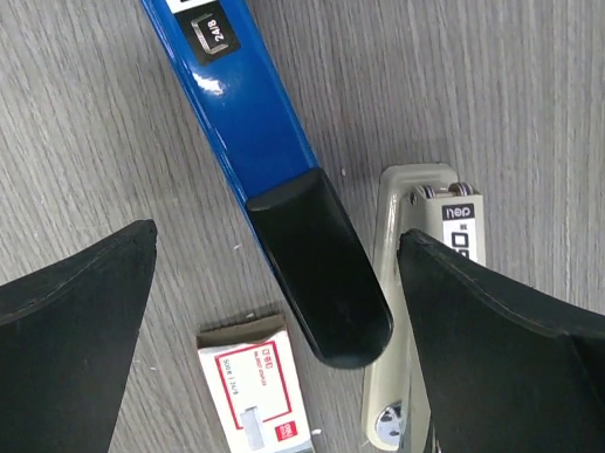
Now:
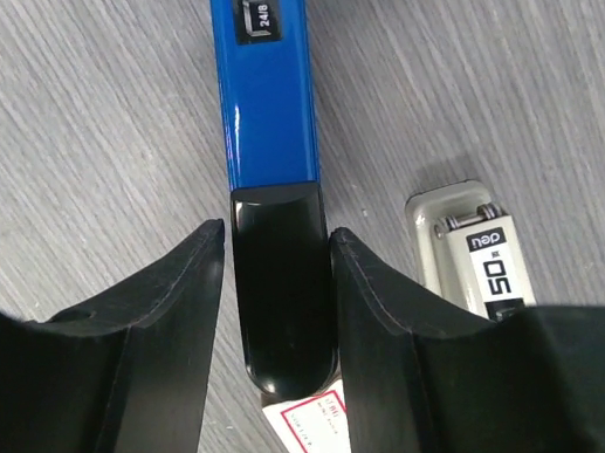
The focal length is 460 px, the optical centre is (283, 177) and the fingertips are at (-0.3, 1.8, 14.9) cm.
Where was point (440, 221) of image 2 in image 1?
[419, 189]
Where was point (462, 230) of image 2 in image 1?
[439, 199]
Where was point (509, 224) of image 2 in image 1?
[480, 202]
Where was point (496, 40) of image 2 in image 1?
[496, 39]
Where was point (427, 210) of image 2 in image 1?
[402, 180]
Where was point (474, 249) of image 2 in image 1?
[447, 219]
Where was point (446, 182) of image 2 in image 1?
[421, 159]
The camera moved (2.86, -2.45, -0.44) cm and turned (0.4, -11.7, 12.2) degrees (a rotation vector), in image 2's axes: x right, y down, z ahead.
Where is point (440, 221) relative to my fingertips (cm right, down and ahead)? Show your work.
Same point in image 1: (419, 189)
Lens distortion: small
With the camera's turn undone = (419, 189) rotated by (-0.4, 11.7, -12.2) degrees = (528, 151)
Shift in x = 528 - 440 = 88 px
Pixels from centre = 528 - 283 = 245 px
Depth = (focal length * move right - pixels from centre * move ahead) / shift = (460 * 2.86 - 245 * (-0.44)) / 88 = (1315.6 - (-107.8)) / 88 = 1423.4 / 88 = 16.2 cm
Right of the camera = (x - centre x) * depth / focal length = (440 - 283) * 16.2 / 460 = 5.5 cm
Down from the camera = (y - centre y) * depth / focal length = (221 - 177) * 16.2 / 460 = 1.5 cm
Offset = (right, down, depth) - fingertips = (5.5, 1.5, 16.2) - (-0.3, 1.8, 14.9) = (5.8, -0.3, 1.3) cm
Between the fingers? no
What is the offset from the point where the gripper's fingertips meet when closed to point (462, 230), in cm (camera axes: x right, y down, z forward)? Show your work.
Same point in image 1: (439, 199)
Lens distortion: small
With the camera's turn undone = (439, 199) rotated by (-0.4, 11.7, -12.2) degrees = (554, 157)
Shift in x = 554 - 462 = 92 px
Pixels from centre = 554 - 283 = 271 px
Depth = (focal length * move right - pixels from centre * move ahead) / shift = (460 * 2.86 - 271 * (-0.44)) / 92 = (1315.6 - (-119.24)) / 92 = 1434.84 / 92 = 15.6 cm
Right of the camera = (x - centre x) * depth / focal length = (462 - 283) * 15.6 / 460 = 6.1 cm
Down from the camera = (y - centre y) * depth / focal length = (230 - 177) * 15.6 / 460 = 1.8 cm
Offset = (right, down, depth) - fingertips = (6.1, 1.8, 15.6) - (-0.3, 1.8, 14.9) = (6.4, 0.0, 0.7) cm
Between the fingers? no
